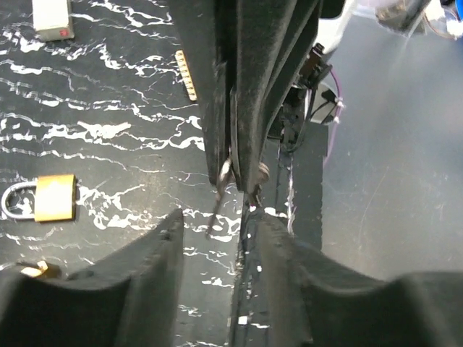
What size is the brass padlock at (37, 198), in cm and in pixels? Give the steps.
Real span: about 10.4 cm
Endpoints: (1, 202), (74, 196)
Apparent span = sqrt((74 - 1)^2 + (202 - 196)^2) = 73 px
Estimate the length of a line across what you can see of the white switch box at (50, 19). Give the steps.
Real span: about 6.2 cm
Endpoints: (33, 21), (70, 18)
Apparent span = sqrt((70 - 33)^2 + (21 - 18)^2) = 37 px
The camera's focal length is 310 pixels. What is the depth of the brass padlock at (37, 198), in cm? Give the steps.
Depth = focal length * real span / apparent span = 310 * 10.4 / 73 = 44.2 cm
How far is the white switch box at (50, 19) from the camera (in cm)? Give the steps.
Depth = focal length * real span / apparent span = 310 * 6.2 / 37 = 51.9 cm
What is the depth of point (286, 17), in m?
0.085
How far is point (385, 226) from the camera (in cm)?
51.5
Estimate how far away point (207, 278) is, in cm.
44.9
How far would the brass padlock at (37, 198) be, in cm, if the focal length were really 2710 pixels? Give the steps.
Depth = focal length * real span / apparent span = 2710 * 10.4 / 73 = 386.1 cm
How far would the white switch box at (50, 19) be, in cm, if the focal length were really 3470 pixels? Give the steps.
Depth = focal length * real span / apparent span = 3470 * 6.2 / 37 = 581.5 cm
